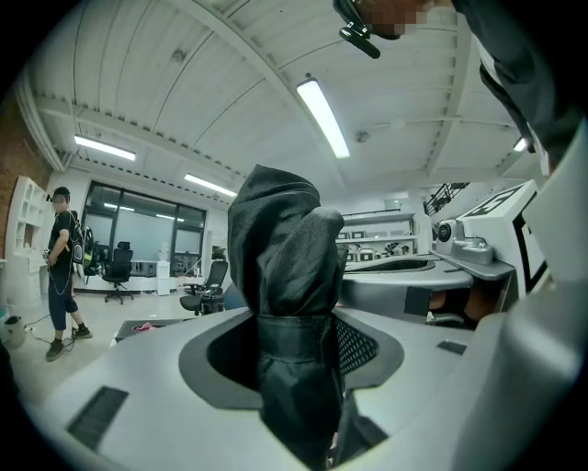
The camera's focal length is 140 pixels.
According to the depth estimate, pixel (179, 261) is 3.46 m from the camera.
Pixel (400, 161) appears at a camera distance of 2.15 m.
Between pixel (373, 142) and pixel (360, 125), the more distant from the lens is pixel (373, 142).
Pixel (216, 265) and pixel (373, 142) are 3.26 m apart.
